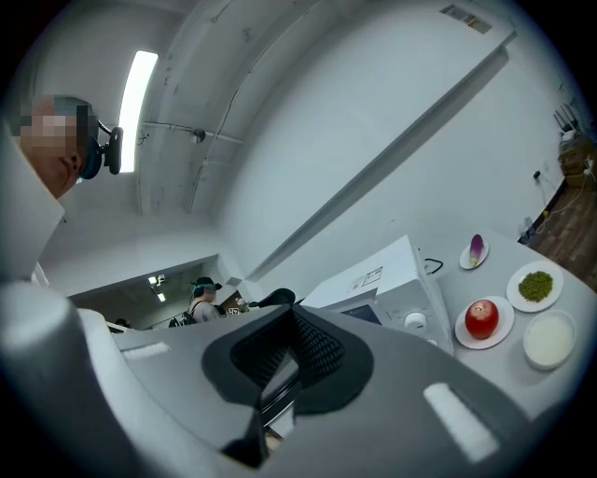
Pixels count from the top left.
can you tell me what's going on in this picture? a tilted fisheye view from a gripper shows a white table with a boxy white appliance, plates holding a red round item, a purple item and some green bits, and a bowl of something white, with a person wearing a headset on the left and someone in a cap in the background.
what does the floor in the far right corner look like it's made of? it looks like dark wood or wood-look planks.
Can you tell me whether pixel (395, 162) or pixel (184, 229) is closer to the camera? Pixel (395, 162) is nearer the lens.
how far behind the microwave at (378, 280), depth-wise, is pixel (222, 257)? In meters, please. Pixel (222, 257) sits 2.10 metres further back.
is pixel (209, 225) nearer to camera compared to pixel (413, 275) no
